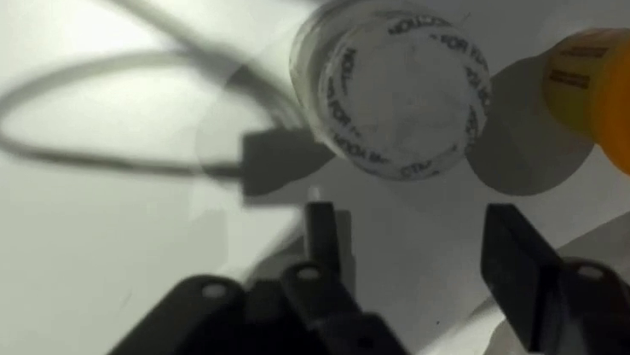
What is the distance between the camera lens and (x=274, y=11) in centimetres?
22.1

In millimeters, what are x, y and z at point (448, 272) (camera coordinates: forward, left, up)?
(258, -55, -39)

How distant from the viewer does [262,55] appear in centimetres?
22.5

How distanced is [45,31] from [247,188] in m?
0.09

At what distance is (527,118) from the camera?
0.24 metres

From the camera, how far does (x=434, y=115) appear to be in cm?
14.7

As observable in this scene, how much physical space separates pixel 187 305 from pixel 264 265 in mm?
136

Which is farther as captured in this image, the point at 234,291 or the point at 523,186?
the point at 523,186

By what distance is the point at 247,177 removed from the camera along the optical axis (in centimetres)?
23.8

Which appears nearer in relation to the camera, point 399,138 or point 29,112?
point 399,138

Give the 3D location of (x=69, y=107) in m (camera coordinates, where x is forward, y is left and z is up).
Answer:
(0.223, 0.088, 0.025)

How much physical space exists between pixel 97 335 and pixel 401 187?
0.13 meters

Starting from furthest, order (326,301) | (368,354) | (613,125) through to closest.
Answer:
1. (613,125)
2. (326,301)
3. (368,354)

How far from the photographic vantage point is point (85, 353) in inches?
9.92

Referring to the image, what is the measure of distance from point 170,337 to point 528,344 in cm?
8.1

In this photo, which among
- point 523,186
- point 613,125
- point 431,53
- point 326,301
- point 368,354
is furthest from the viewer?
point 523,186

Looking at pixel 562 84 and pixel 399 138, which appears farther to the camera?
pixel 562 84

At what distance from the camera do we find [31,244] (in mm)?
236

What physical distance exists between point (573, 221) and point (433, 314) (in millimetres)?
68

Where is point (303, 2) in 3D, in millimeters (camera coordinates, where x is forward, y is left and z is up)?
(221, 4, 62)

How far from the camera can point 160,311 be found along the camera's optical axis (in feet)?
0.37

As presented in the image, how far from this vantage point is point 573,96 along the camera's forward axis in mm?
210

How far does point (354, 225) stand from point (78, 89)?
0.379ft
